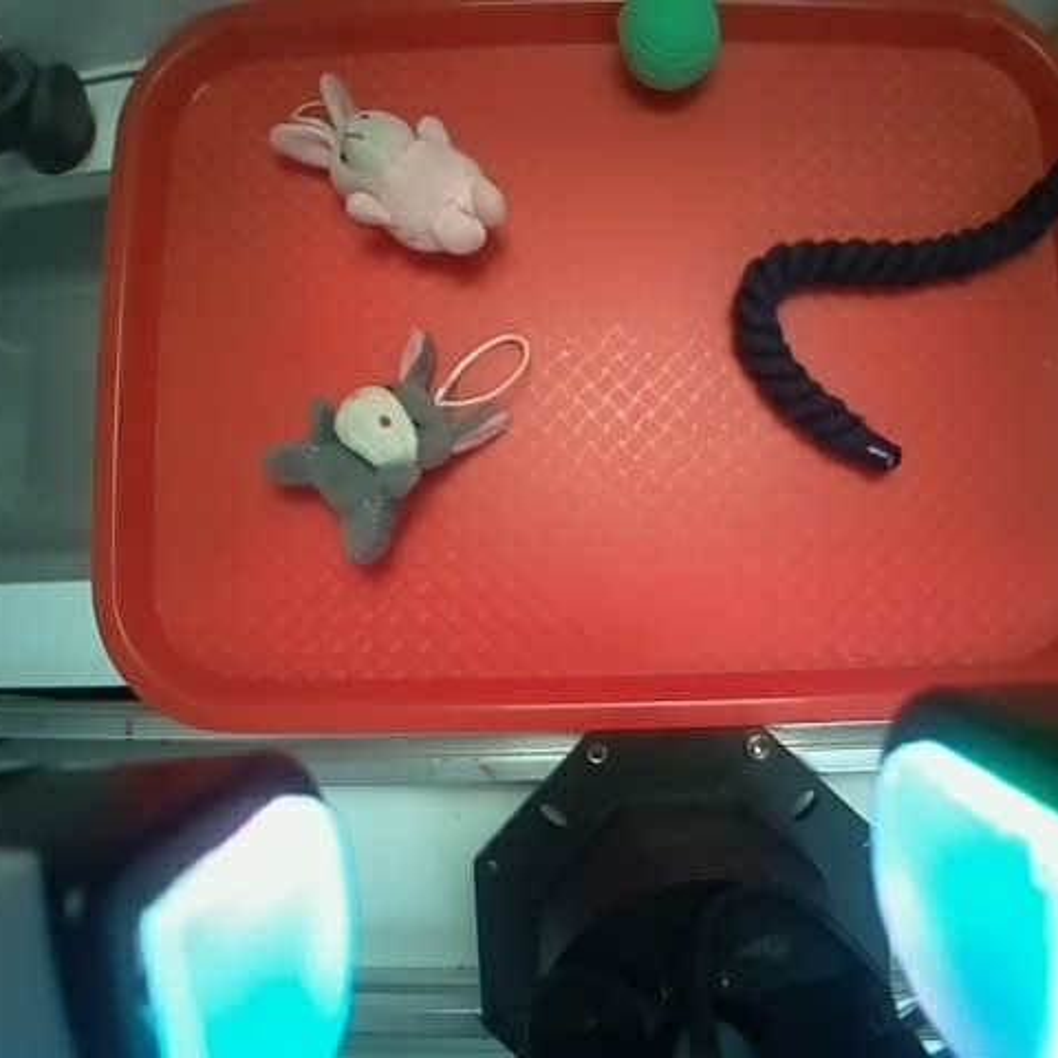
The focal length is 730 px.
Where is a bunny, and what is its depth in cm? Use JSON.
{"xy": [402, 179], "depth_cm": 26.2}
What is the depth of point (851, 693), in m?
0.280
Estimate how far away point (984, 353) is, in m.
0.297
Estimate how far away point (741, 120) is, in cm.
30.0
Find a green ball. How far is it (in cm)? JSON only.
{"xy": [671, 36], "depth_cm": 26.8}
